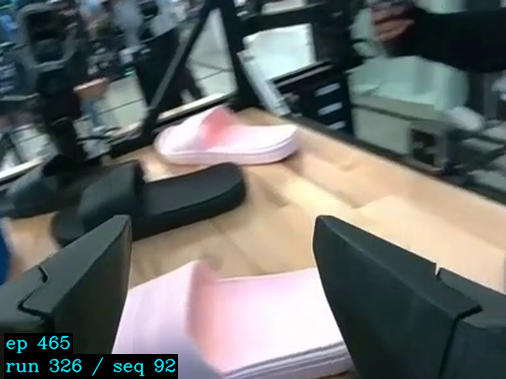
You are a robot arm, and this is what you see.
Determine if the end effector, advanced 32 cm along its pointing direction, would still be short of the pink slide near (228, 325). No.
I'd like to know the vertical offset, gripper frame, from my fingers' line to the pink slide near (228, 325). 14.8 cm down.
